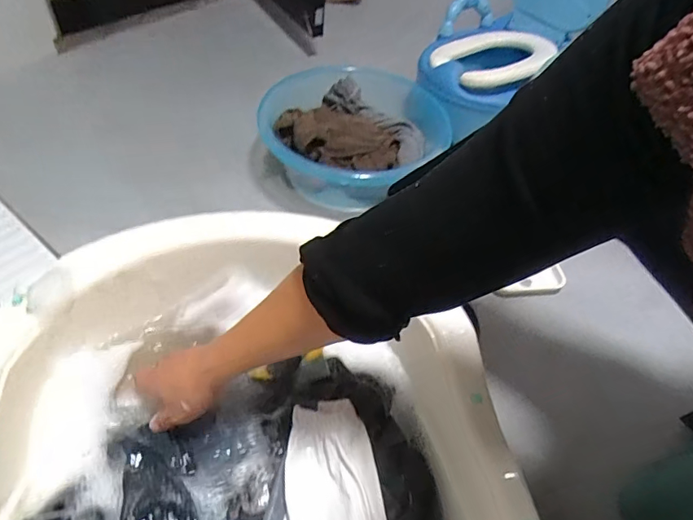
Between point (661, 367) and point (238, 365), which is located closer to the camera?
point (238, 365)

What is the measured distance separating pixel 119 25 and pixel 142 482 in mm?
1172

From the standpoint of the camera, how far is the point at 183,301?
603mm

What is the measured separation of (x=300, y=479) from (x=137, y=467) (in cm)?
16.7

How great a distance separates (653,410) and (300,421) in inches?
21.97

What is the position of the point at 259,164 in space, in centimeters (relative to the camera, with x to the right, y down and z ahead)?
(-19.9, -21.9, 108.5)

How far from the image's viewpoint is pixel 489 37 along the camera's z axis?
42.26 inches

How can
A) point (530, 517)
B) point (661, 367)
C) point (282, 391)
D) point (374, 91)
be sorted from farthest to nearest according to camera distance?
1. point (374, 91)
2. point (661, 367)
3. point (282, 391)
4. point (530, 517)

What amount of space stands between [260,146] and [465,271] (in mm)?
812

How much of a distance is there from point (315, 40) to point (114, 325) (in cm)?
102.6

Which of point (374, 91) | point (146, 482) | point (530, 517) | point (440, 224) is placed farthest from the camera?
point (374, 91)

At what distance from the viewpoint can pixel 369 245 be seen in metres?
0.34

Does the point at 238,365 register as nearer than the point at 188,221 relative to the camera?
Yes

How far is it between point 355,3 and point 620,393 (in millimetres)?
1363

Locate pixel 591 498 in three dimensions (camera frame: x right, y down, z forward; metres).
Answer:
(0.332, 0.323, 0.643)

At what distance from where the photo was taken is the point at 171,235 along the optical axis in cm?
58.1

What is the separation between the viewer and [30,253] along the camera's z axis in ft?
2.67

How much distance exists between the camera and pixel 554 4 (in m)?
0.99

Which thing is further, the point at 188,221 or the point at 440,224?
the point at 188,221

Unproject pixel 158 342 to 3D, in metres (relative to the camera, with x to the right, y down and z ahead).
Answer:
(-0.237, 0.104, 0.602)

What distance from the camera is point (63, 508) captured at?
46.0 centimetres

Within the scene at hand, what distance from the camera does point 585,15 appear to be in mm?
983

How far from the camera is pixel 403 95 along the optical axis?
104.1 cm
